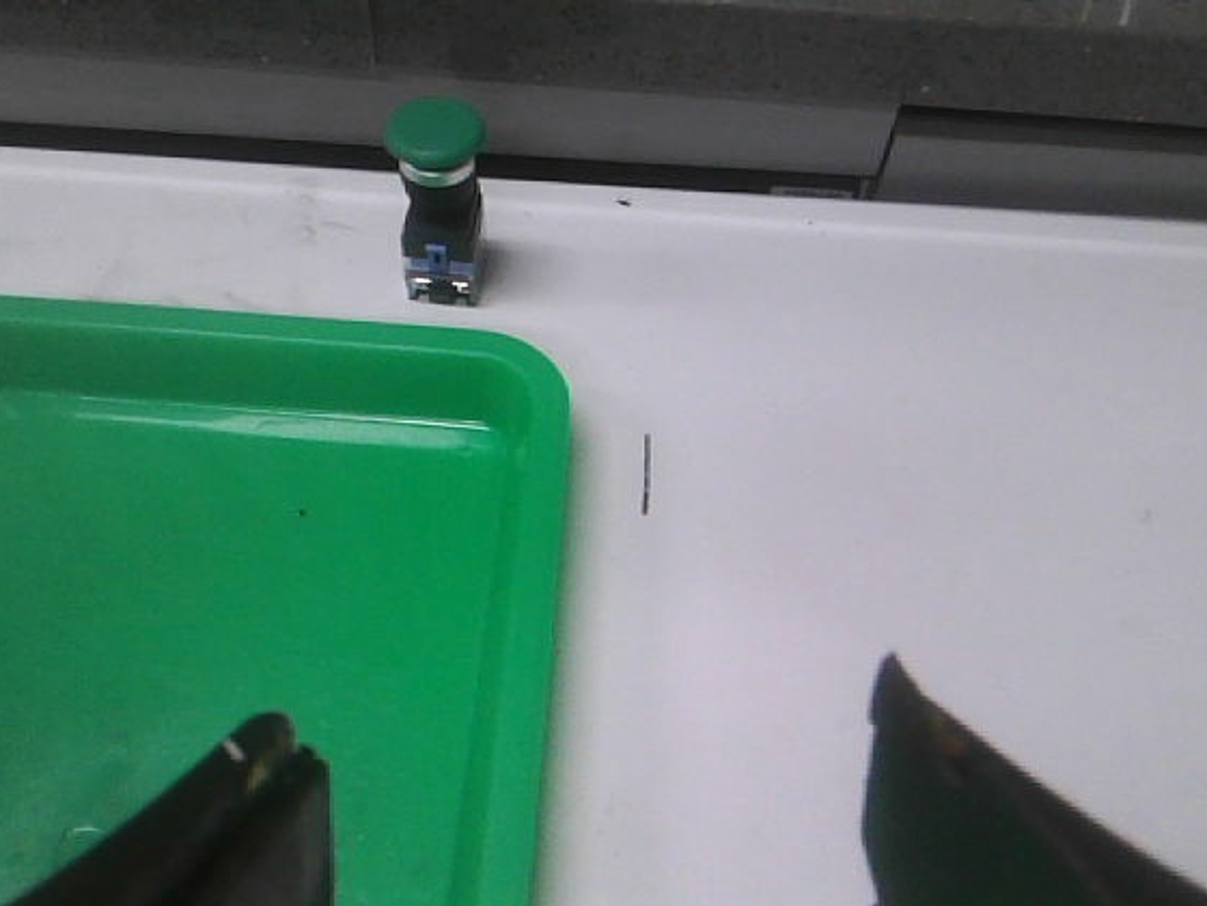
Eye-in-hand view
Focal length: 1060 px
> Tell me the width of the green button seen at (x=434, y=134) in the real world. I need it in centimetres. A rough figure will do.
4 centimeters
> I want to know how far the green button seen at (x=434, y=134) is from the camera. I need it in centimetres. A rough figure will do.
40 centimeters
